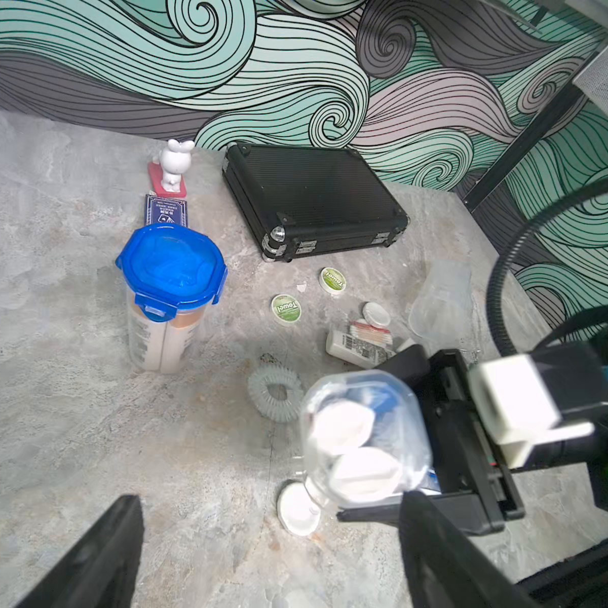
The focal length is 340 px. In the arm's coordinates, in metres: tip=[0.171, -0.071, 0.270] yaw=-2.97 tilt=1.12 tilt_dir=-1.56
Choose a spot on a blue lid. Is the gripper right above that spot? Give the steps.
Blue lid: at (170, 262)
Spot straight below the gripper: (172, 553)
Error right in the image ≈ -0.045 m
Error up in the image ≈ 0.185 m
Image right, in the arm's axes = (cos(yaw), sin(yaw)) = (cos(-2.97), sin(-2.97)) = (-0.985, -0.171)
Image up, in the arm's axes = (-sin(yaw), cos(yaw)) = (0.171, -0.985)
Move = error right · image right + error up · image up = -0.045 · (-0.985, -0.171) + 0.185 · (0.171, -0.985) = (0.076, -0.175) m
Target = tip + move = (0.171, -0.071) + (0.076, -0.175) = (0.247, -0.246) m
Distance to move = √(0.076² + (-0.175)²) = 0.191 m
Lined up (within 0.02 m)? 0.191 ≥ 0.02, so no
